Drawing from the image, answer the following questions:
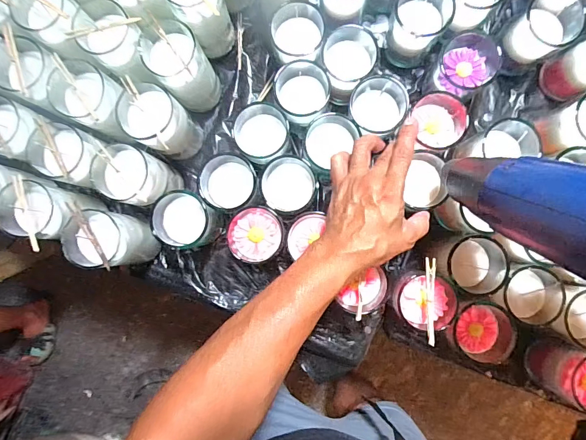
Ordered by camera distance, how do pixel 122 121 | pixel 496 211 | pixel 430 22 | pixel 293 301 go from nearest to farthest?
pixel 496 211 < pixel 293 301 < pixel 122 121 < pixel 430 22

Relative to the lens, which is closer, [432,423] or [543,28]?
[543,28]

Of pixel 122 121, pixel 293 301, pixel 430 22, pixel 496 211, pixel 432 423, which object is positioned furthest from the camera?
pixel 432 423

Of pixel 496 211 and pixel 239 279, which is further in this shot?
pixel 239 279

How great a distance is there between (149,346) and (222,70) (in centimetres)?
111.4

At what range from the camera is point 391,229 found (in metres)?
0.36

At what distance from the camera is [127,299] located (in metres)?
1.26

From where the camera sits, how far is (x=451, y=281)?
0.43 m

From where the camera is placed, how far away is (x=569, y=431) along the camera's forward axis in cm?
116.2

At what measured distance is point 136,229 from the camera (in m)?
0.45

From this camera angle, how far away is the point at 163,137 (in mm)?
416

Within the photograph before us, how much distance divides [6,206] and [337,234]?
0.39 m

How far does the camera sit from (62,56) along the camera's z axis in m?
0.49

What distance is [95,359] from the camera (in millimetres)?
1218

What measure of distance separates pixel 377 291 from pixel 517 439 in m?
1.12

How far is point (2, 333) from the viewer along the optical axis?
106.6cm

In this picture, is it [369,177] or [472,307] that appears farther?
[472,307]

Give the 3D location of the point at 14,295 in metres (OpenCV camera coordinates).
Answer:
(-0.808, 0.220, 1.056)

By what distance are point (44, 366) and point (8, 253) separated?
60.3 centimetres

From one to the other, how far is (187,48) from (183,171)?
177 millimetres

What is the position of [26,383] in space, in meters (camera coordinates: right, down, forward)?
(-0.827, 0.508, 1.128)

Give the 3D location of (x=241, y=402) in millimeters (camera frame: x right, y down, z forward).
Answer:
(-44, 156, 311)

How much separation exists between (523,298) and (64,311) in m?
1.29
